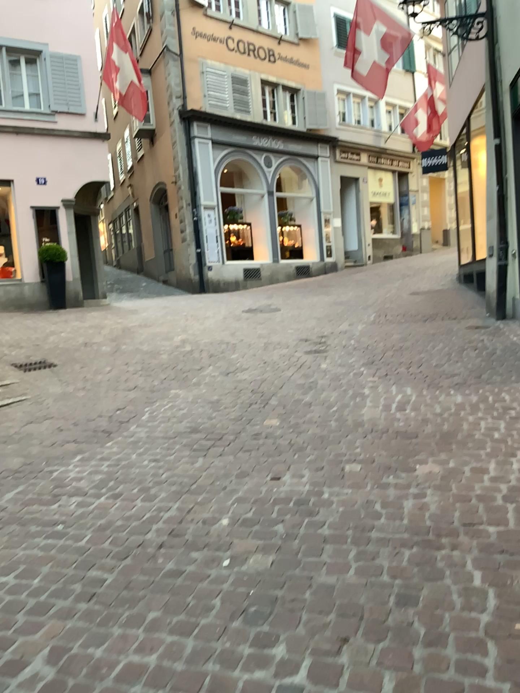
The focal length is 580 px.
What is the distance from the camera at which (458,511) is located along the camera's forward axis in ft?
8.61

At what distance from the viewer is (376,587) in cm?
212

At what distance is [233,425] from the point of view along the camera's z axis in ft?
14.0

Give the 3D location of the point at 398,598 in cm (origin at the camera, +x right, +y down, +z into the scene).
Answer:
(49, 92, 205)

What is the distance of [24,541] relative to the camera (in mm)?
2758

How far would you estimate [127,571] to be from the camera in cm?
242

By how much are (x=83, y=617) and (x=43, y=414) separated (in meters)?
2.98

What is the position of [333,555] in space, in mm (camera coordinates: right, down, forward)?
(305, 889, 2375)

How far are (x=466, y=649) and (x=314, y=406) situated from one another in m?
2.83

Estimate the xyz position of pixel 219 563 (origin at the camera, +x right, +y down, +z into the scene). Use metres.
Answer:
(-0.16, 0.94, 2.41)

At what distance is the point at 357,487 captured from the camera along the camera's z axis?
2992 millimetres

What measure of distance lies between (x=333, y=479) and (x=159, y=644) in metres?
1.41

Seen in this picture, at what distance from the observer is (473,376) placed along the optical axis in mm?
4996

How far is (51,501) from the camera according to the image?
318cm

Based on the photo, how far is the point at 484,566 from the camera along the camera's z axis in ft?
7.19

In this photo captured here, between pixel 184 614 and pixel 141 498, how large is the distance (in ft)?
3.58

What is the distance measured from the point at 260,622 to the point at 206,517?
2.88 ft
